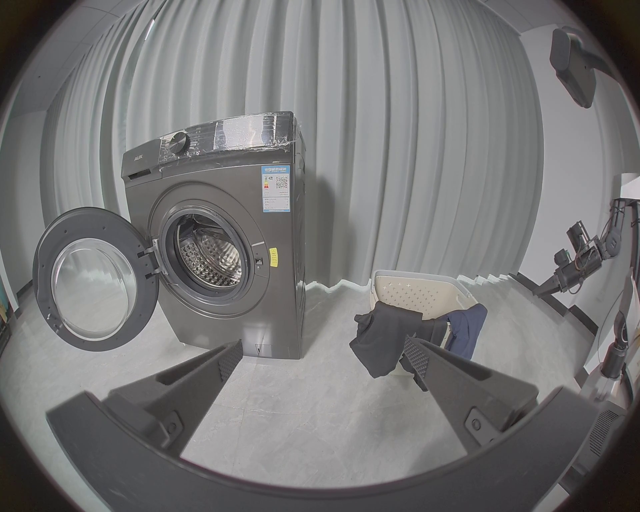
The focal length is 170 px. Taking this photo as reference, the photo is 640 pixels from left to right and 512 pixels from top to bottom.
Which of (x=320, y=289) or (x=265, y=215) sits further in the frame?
(x=320, y=289)

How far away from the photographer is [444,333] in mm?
432

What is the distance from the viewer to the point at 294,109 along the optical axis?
712 millimetres

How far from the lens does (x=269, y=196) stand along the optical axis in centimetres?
39.0

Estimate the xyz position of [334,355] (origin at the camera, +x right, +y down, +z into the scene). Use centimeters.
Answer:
(6.7, 43.8, 68.8)

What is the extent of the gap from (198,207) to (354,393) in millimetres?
795

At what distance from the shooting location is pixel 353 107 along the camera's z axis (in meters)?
0.759

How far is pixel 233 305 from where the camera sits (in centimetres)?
52.8

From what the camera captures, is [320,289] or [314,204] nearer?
[314,204]

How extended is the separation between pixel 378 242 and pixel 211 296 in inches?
38.75

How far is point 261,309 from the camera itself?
528 mm

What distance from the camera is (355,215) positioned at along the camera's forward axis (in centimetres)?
103.1

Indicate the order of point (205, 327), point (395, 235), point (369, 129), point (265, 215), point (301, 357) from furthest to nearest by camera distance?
1. point (395, 235)
2. point (369, 129)
3. point (301, 357)
4. point (205, 327)
5. point (265, 215)

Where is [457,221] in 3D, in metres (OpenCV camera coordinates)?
(0.995, -0.239, 1.035)

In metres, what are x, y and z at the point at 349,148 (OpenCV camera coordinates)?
(0.162, -0.580, 0.850)

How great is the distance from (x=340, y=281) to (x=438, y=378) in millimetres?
1182

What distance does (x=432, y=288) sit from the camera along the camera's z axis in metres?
0.653

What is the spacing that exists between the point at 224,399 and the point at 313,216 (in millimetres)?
964

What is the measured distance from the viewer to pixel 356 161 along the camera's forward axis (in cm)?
90.9

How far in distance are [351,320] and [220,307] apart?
0.647 meters

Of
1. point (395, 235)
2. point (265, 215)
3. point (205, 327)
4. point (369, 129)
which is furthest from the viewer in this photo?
point (395, 235)

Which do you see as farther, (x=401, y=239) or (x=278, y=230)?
(x=401, y=239)

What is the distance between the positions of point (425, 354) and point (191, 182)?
0.552 meters
